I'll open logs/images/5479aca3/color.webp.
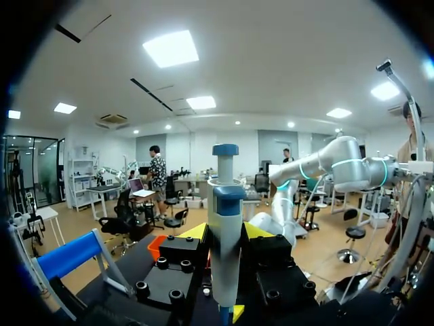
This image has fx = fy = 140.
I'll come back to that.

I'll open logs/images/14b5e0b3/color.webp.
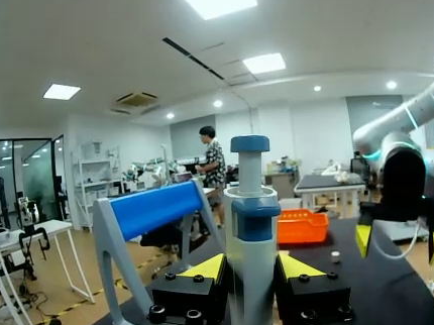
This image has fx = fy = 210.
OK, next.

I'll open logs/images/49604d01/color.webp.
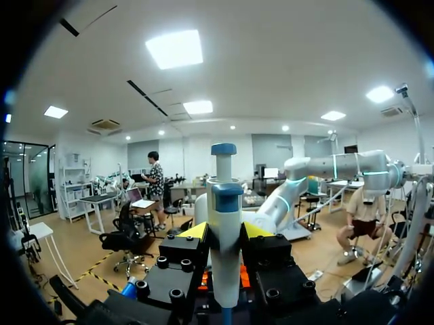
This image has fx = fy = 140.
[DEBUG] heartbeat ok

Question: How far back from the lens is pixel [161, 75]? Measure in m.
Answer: 1.64

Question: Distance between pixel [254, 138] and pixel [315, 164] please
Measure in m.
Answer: 5.10

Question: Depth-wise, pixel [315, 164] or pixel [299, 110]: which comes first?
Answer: pixel [315, 164]

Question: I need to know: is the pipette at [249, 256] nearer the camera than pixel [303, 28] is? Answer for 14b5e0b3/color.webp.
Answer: Yes

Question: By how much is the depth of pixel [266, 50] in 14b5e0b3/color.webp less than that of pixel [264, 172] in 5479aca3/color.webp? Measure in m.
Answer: 2.33

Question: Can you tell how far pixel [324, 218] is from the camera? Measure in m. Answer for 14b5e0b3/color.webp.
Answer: 0.72

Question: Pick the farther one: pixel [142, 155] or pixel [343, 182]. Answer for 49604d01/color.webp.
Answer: pixel [142, 155]

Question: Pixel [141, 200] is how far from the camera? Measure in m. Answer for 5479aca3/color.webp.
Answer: 1.81

